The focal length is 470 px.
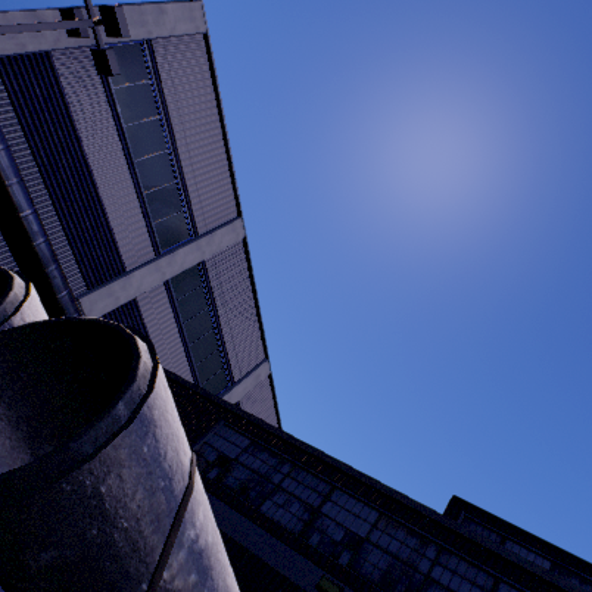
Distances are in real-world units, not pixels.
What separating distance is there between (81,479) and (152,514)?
84 cm

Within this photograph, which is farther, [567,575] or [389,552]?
[567,575]

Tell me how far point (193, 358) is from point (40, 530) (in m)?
18.3

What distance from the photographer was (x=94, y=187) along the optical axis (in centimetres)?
1594

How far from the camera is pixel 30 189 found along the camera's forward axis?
14.6m

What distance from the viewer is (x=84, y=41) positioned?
564 inches

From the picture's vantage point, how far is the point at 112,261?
17.1 meters

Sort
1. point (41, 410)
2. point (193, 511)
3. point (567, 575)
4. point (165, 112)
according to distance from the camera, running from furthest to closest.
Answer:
point (165, 112) > point (567, 575) > point (41, 410) > point (193, 511)

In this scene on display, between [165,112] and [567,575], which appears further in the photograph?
[165,112]

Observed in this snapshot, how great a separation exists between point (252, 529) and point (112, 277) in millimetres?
10431

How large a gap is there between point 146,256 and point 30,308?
13227mm

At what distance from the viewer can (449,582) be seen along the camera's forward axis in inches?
350

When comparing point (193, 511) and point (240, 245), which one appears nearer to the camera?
point (193, 511)

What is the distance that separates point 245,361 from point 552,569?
15978 millimetres

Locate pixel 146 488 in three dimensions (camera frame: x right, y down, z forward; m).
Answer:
(-1.10, 1.46, 3.76)

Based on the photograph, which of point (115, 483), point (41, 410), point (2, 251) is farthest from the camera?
point (2, 251)

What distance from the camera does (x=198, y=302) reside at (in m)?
20.8

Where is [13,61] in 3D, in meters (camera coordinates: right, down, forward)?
(-7.29, -6.18, 13.39)

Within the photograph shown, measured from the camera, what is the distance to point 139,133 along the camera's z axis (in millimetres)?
16694

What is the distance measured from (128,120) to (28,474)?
15328 millimetres

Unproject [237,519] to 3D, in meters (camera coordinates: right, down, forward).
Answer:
(-1.20, 4.89, 10.60)

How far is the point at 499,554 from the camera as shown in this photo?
8.90 m

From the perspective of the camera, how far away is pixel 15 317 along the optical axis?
497cm
